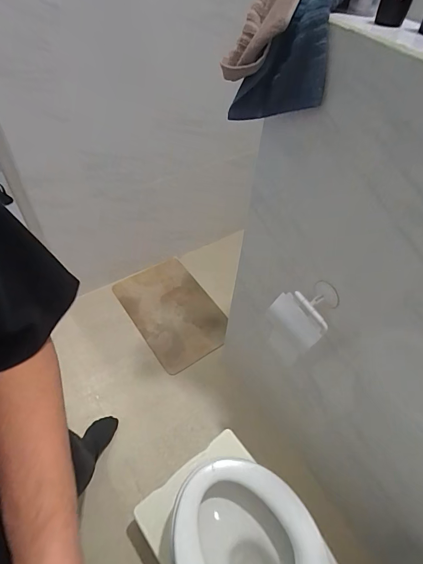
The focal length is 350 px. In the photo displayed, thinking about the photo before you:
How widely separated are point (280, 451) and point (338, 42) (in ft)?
4.24

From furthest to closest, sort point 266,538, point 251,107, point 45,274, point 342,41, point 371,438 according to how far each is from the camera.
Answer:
point 371,438 → point 266,538 → point 251,107 → point 342,41 → point 45,274

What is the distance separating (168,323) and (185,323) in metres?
0.09

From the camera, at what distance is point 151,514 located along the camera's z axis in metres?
1.10

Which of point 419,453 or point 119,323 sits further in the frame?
point 119,323

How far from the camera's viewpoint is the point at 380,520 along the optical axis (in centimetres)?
104.5

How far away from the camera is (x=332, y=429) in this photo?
1.24 meters

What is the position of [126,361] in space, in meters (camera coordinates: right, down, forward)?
(-0.371, 0.346, 1.537)

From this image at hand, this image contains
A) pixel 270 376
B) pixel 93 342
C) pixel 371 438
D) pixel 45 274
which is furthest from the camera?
pixel 93 342

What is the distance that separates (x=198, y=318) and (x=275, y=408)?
57.9 centimetres

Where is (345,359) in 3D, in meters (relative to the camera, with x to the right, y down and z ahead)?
(0.474, 0.273, 1.227)

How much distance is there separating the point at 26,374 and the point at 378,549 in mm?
1160

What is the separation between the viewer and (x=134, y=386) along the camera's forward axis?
58.30 inches

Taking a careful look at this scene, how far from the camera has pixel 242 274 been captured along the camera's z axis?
1.16 m

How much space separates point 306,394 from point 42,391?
1.15 metres

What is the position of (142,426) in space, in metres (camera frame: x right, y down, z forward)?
(-0.270, 0.567, 1.392)

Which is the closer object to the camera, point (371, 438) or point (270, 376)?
point (371, 438)

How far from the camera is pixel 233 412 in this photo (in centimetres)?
144.2

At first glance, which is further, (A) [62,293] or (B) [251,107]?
(B) [251,107]

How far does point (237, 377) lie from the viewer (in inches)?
58.02

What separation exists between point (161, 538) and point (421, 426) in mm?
853

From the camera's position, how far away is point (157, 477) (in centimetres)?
127.2

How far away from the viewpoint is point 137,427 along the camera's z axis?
1387 mm
